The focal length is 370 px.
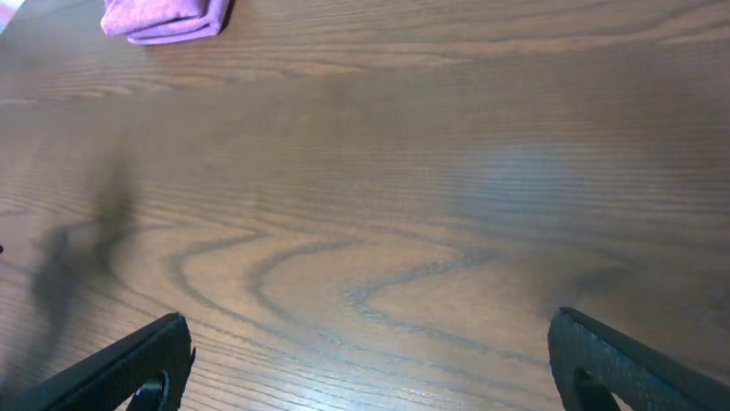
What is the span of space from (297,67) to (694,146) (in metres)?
0.355

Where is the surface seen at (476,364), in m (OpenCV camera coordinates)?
(0.074, 0.104, 0.238)

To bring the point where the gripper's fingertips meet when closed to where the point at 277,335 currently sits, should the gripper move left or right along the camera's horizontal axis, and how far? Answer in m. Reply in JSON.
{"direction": "left", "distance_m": 0.066}

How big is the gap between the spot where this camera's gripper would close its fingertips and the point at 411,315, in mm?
179

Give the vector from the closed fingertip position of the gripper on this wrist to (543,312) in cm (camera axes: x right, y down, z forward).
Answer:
(11.8, 3.5, 14.3)

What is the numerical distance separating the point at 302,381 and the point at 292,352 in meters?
0.023

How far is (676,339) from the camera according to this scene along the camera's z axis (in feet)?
0.689

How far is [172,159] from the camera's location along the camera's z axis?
0.419 meters

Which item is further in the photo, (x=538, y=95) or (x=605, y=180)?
(x=538, y=95)

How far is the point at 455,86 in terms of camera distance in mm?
329

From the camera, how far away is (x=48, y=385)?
63mm

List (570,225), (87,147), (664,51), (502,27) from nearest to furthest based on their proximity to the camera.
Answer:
1. (570,225)
2. (664,51)
3. (502,27)
4. (87,147)

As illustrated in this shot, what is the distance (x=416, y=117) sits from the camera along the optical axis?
330 millimetres

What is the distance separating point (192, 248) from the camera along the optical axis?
35.7 centimetres

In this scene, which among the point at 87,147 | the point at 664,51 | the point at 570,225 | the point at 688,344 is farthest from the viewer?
the point at 87,147

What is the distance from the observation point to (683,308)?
214 millimetres

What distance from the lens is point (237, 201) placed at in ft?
1.184

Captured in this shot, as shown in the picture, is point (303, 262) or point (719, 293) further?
point (303, 262)

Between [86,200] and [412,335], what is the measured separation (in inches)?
16.65

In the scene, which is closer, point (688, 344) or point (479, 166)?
point (688, 344)

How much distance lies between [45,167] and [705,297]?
70.3cm

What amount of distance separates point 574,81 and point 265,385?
33.9cm

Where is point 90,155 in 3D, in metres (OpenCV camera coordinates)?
(-0.352, -0.062, 0.476)

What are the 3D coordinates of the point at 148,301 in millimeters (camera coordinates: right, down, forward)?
(-202, 93, 349)

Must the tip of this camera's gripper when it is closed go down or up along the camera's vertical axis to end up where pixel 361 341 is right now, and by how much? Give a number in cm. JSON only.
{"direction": "down", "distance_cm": 6.5}

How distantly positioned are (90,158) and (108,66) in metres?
0.171

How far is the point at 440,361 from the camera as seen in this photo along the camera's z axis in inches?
9.69
